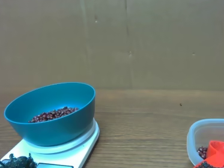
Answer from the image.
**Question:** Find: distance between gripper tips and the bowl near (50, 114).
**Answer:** 37 cm

